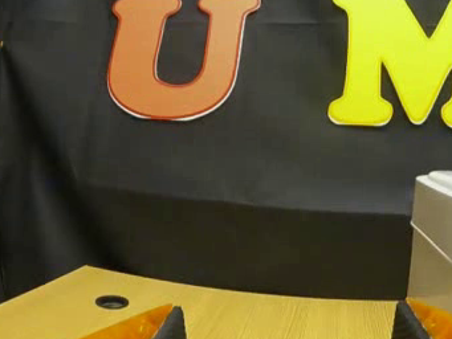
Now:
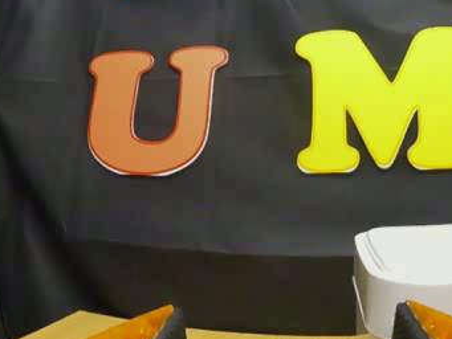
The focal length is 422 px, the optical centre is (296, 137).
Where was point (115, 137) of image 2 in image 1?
[137, 79]
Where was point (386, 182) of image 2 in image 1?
[418, 138]
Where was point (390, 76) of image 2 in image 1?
[427, 31]
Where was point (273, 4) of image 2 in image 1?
out of view
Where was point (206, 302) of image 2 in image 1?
[225, 258]
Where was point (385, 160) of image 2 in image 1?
[418, 116]
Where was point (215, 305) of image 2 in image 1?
[235, 261]
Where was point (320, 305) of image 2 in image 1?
[344, 263]
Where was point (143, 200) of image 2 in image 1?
[163, 146]
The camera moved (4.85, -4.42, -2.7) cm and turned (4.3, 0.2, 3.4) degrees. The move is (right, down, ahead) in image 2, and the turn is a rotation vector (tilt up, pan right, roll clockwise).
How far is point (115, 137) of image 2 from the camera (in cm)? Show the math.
In image 1: (137, 79)
Lens distortion: too large to triangulate
Estimated depth ≈ 75.5 cm
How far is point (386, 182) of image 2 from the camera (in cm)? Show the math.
In image 1: (418, 138)
Lens distortion: too large to triangulate
Estimated depth ≈ 71.0 cm
